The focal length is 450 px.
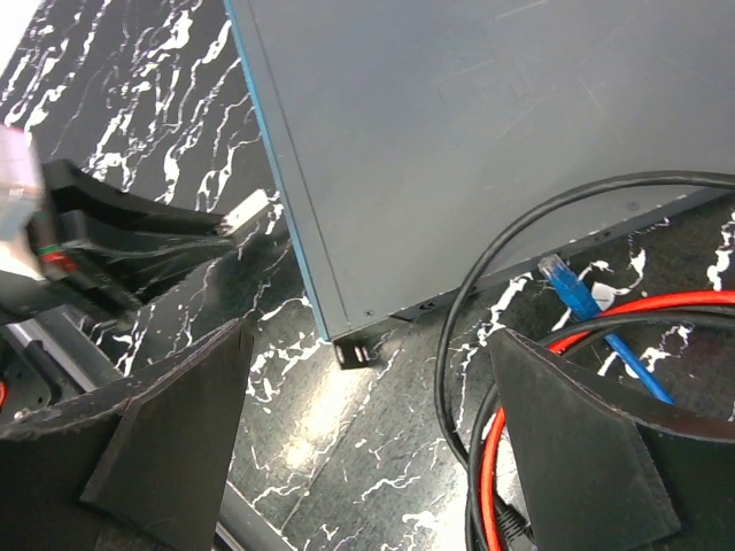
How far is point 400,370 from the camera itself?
30.4 centimetres

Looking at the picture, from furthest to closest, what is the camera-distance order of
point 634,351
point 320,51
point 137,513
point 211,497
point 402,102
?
point 320,51
point 402,102
point 634,351
point 211,497
point 137,513

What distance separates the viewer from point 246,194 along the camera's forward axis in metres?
0.372

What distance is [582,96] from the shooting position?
0.247 m

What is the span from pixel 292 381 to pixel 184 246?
122 millimetres

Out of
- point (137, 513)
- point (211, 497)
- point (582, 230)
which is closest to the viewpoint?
point (137, 513)

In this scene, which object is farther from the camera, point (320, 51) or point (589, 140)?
point (320, 51)

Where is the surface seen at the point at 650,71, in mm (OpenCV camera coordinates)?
(148, -111, 236)

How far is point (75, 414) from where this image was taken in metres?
0.074

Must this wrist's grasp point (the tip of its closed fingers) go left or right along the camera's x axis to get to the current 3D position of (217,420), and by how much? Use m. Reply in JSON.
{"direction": "left", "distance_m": 0.039}

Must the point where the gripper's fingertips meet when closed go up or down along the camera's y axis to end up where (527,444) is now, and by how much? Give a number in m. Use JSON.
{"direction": "down", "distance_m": 0.023}

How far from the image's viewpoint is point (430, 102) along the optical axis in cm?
27.9

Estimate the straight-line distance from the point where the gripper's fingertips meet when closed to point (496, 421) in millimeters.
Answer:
144

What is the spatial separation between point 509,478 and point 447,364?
0.251ft

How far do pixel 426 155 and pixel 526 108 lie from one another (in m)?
0.062

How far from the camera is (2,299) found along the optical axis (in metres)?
0.247

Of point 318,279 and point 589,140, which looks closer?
point 589,140

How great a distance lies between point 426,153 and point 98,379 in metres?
0.350

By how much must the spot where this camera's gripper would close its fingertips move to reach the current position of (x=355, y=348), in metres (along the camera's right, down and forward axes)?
(-0.009, 0.026, 0.154)

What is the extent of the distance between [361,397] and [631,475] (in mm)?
253

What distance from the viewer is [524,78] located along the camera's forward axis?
26.0 cm

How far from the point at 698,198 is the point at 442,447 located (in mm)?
202

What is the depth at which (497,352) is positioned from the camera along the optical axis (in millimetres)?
143

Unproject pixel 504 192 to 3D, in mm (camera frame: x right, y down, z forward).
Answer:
(75, -50, 254)

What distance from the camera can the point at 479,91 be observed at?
0.269 metres

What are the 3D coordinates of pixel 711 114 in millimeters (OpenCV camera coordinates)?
(170, -84, 223)

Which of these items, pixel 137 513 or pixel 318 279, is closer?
pixel 137 513
